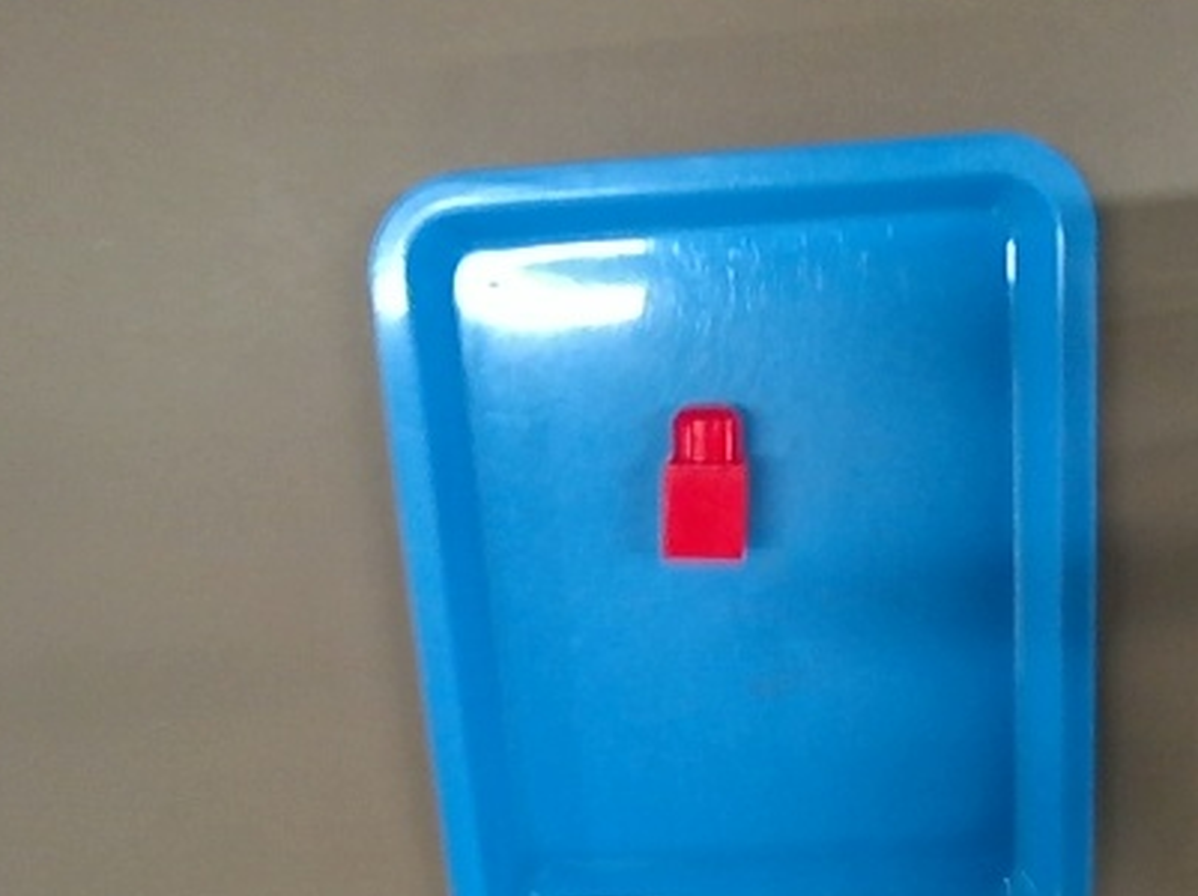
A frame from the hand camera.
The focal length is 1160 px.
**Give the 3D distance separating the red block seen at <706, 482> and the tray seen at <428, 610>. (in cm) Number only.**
12.4

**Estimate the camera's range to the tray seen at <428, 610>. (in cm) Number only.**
46.2

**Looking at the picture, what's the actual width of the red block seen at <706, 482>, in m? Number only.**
0.033

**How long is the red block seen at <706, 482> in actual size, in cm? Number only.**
6.0

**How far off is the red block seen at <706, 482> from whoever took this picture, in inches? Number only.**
17.3

